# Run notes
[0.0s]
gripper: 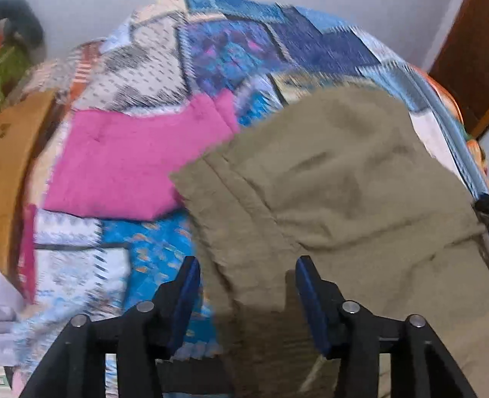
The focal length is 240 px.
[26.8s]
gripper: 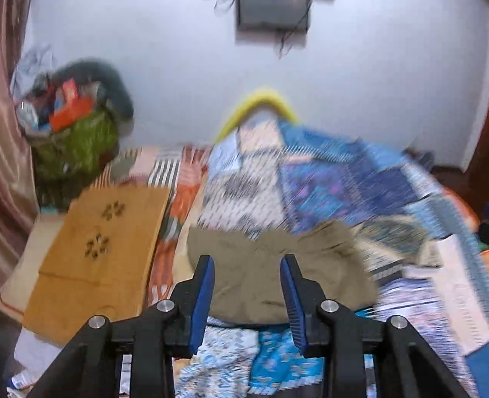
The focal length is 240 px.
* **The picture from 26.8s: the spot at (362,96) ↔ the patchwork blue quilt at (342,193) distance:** 44.8 inches
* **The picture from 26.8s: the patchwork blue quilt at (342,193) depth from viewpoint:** 23.8 inches
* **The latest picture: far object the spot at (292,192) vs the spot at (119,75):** The spot at (119,75)
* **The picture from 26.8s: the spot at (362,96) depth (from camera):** 52.9 inches
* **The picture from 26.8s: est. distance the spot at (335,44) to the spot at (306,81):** 12.3 inches
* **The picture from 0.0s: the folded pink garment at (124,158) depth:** 10.2 inches
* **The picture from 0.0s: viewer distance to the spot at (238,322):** 4.8 inches
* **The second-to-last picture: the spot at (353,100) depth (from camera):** 8.8 inches
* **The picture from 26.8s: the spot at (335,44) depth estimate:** 44.4 inches
